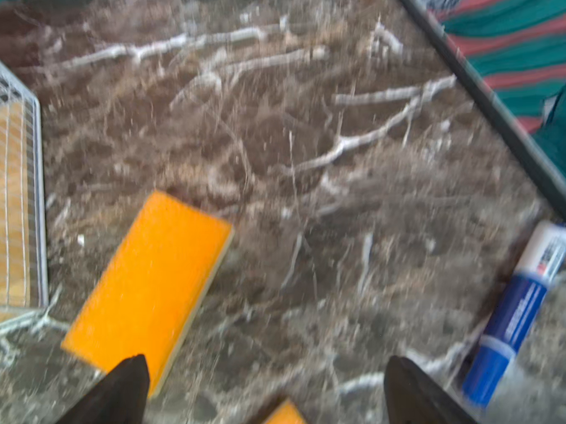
If the gripper slid straight sideways into the squeezed orange sponge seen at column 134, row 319, which side of the squeezed orange sponge, as the camera sees it, would not take the hit, left or right?
[A] right [B] left
Answer:
B
To approach the squeezed orange sponge, should a gripper at the image's centre head left or right in the picture?
[A] right [B] left
Answer:
B
